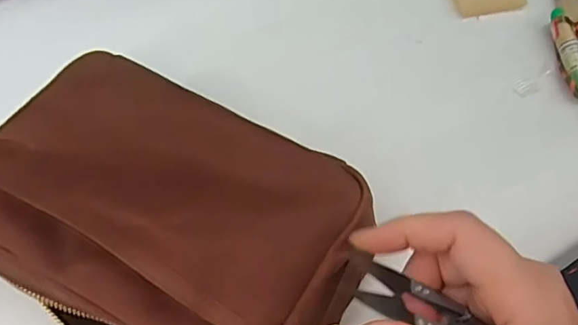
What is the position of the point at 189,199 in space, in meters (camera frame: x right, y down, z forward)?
(-0.043, 0.016, 0.229)

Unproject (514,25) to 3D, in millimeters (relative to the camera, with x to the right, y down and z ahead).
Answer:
(156, -95, 347)

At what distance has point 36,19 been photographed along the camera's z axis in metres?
0.425

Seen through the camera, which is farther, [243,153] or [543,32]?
[543,32]

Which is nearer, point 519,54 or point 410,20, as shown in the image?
point 519,54

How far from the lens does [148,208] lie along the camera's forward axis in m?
0.225

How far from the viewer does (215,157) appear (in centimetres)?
24.4

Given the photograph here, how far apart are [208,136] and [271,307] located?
8.8 cm

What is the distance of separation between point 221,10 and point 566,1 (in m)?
0.252

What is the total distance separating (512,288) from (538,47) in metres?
0.220

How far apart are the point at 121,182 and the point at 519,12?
287 millimetres

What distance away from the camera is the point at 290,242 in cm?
22.2

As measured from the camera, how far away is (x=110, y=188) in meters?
0.233

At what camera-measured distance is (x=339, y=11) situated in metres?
0.387

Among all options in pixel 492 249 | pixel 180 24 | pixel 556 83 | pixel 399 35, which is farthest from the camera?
pixel 180 24

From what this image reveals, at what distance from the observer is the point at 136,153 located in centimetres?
24.8

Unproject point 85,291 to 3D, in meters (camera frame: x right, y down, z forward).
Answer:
(-0.090, 0.058, 0.237)

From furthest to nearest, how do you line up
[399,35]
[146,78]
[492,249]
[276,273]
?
[399,35] > [146,78] > [276,273] > [492,249]

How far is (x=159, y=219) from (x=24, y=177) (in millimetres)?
73

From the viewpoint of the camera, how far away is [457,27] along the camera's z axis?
35.5 centimetres

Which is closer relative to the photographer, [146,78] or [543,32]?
[146,78]

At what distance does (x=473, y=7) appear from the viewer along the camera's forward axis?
363 millimetres

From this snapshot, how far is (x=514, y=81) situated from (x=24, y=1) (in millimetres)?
375
